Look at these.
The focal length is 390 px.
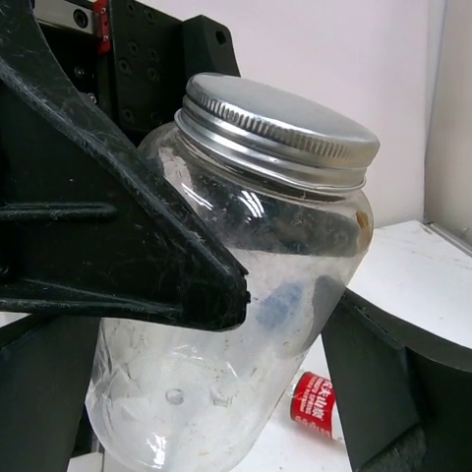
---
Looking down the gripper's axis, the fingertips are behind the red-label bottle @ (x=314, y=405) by 6.1 centimeters.
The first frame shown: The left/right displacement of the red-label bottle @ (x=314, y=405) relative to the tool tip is 11.2 centimeters to the right.
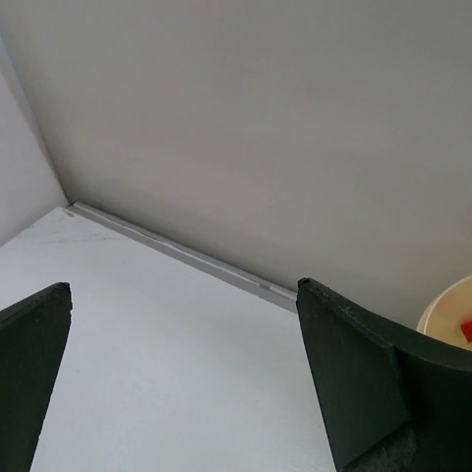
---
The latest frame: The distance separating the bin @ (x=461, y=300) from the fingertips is 31.8 centimeters.
